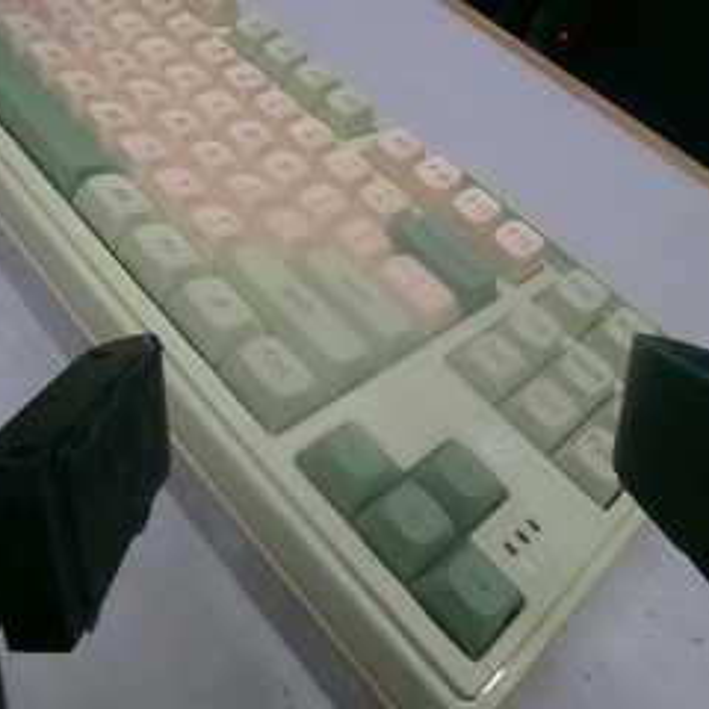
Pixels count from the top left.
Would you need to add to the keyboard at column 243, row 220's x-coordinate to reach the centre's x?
Yes.
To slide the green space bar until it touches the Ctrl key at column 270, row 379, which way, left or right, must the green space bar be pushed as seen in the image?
Right.
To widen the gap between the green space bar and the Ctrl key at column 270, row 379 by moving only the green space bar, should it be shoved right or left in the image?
Left.
